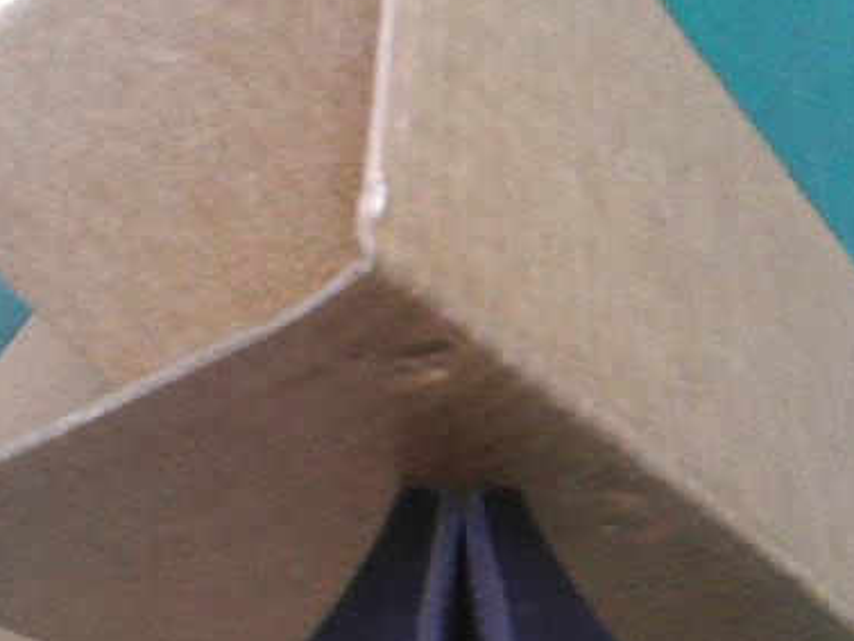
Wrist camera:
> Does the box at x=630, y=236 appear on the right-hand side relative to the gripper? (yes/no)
yes
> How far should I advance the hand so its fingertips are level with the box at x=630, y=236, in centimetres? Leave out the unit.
3.0
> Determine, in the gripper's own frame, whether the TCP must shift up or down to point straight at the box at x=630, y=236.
up
